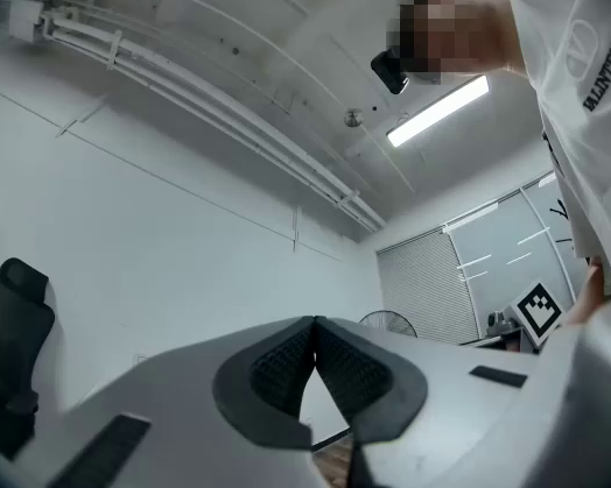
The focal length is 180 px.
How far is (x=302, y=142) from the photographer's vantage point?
7.961ft

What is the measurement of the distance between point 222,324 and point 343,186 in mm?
1866

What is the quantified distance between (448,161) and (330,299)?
2.71 metres

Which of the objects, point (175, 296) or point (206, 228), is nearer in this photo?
point (175, 296)

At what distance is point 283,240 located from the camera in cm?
188.1

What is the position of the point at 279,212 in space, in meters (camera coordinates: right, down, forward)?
(-0.304, -0.362, 1.992)

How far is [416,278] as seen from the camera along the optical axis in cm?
206.0

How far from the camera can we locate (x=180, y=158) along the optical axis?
4.387 ft

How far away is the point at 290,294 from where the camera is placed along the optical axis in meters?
1.69

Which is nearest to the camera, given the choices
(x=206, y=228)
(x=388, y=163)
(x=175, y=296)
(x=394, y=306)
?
(x=175, y=296)

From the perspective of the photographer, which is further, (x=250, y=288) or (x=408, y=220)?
(x=408, y=220)

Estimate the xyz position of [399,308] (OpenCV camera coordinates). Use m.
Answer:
(1.234, 0.868, 2.111)

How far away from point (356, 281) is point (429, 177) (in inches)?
78.68

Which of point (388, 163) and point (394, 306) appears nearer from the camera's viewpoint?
point (394, 306)

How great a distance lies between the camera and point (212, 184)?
151.7 centimetres

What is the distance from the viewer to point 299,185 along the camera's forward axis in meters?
2.46

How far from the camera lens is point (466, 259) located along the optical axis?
1.65 metres

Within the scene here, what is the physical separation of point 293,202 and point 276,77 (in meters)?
1.72

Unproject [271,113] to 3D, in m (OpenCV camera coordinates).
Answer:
(-0.487, -1.794, 2.037)

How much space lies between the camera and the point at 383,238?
2638 millimetres

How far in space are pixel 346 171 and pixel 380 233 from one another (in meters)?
1.18

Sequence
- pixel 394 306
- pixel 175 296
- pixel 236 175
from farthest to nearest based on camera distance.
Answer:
pixel 394 306
pixel 236 175
pixel 175 296

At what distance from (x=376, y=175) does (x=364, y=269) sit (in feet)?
5.64
